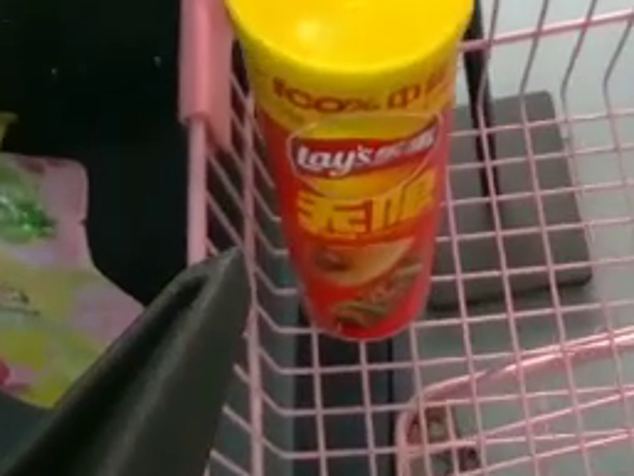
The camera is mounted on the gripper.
[request] Looking at this photo, is point column 168, row 235 farther from the camera than point column 178, row 334?
[reply] yes
[request] Estimate the real-world distance between point column 122, row 383 and point column 420, row 80. Measure in cm. Digits only.
[reply] 15.3
[request] Range to point column 267, row 13, in cm? Digits only.
[reply] 22.2
[request] Is point column 329, row 30 more distant from the camera than 9 centimeters?
[reply] yes
[request] Seen from the camera, which is farther off, point column 122, row 383 or point column 87, row 314?
[reply] point column 87, row 314
[request] Camera-to-point column 420, row 80 range, in cm? Digits only.
[reply] 22.5
